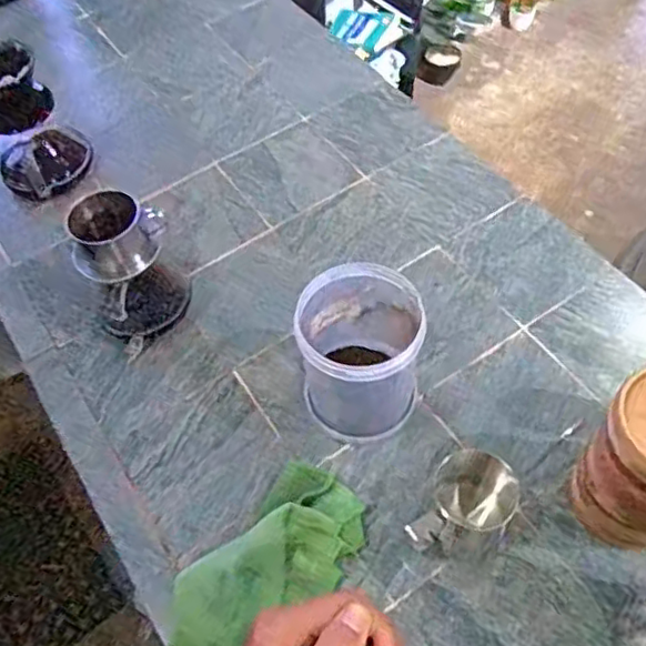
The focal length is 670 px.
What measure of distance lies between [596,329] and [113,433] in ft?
1.802

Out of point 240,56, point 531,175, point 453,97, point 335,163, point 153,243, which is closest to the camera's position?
point 153,243

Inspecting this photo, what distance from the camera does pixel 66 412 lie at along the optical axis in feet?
2.411

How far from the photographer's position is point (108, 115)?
3.474 ft

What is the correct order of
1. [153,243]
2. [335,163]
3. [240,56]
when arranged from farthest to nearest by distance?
[240,56] > [335,163] > [153,243]

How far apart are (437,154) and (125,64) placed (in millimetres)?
543

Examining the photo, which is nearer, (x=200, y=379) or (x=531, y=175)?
(x=200, y=379)

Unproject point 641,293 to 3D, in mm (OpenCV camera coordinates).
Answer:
(371, -34, 788)

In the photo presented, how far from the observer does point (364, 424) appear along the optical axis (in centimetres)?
71.2

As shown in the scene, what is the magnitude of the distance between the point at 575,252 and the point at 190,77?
25.65 inches

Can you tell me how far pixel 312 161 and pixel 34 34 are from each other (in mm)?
590

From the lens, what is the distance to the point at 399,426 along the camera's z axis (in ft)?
2.333

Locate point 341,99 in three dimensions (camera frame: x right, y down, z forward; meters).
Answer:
(0.028, -0.339, 1.023)

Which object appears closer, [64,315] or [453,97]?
[64,315]

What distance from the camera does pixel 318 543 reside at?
0.616 metres

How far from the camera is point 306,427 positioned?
711 mm

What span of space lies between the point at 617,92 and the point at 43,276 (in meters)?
2.475

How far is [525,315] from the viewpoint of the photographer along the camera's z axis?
0.782 metres

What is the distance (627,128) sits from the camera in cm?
250.6

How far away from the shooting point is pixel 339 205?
898 millimetres

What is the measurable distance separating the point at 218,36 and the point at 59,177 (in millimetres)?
397

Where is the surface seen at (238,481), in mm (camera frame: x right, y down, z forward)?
(-87, 162, 691)

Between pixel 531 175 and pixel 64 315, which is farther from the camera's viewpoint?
pixel 531 175
